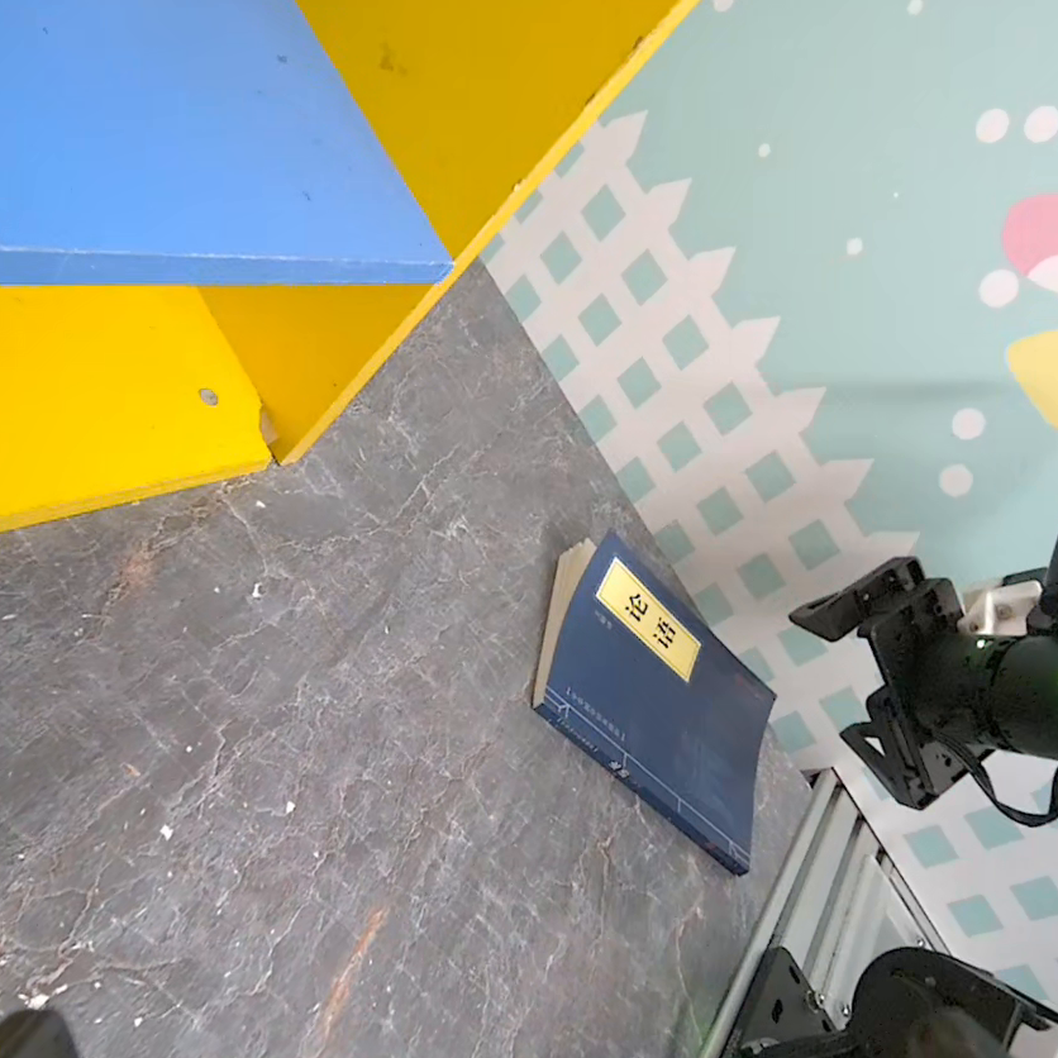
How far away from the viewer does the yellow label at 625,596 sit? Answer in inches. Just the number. 21.6
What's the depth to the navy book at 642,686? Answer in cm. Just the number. 53.4
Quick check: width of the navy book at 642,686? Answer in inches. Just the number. 7.5
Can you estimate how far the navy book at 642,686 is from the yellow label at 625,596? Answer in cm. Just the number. 5.5
